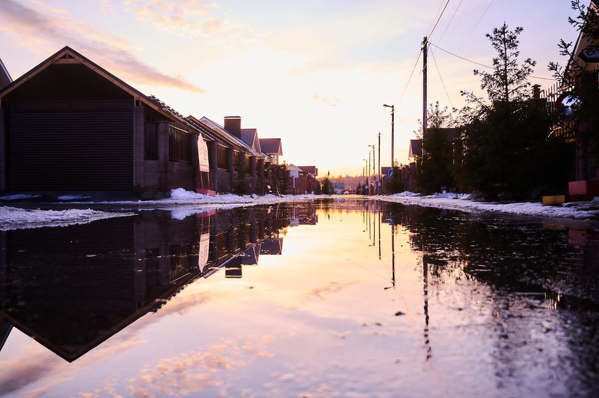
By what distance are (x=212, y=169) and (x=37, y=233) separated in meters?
26.9

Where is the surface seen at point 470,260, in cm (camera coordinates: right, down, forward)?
(185, 67, 494)

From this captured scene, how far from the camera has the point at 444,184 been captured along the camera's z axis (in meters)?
36.0

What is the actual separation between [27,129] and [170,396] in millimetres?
29064

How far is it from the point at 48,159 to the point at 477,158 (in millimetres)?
23189

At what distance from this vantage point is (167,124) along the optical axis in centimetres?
2606

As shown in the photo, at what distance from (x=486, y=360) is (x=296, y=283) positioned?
2081mm

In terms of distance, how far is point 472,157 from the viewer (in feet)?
68.9

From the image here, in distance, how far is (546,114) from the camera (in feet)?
65.1

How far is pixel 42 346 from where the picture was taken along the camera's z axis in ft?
7.79

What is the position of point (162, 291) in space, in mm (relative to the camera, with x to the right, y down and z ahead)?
(-1067, 721, 3561)

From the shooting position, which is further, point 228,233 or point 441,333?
point 228,233

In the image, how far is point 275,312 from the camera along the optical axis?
297 cm

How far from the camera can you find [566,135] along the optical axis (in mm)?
18250

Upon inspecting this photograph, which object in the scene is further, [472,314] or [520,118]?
[520,118]

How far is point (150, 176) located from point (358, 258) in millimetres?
22265

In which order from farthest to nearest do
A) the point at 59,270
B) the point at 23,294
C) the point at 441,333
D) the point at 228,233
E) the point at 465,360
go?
the point at 228,233 → the point at 59,270 → the point at 23,294 → the point at 441,333 → the point at 465,360

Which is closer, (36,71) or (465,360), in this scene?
(465,360)

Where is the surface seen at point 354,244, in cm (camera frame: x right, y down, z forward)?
(82, 68, 679)

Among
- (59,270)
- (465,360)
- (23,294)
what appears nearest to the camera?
(465,360)

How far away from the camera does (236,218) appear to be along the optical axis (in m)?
12.2

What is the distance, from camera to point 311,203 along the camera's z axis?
29.8m

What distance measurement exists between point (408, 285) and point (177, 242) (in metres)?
4.03
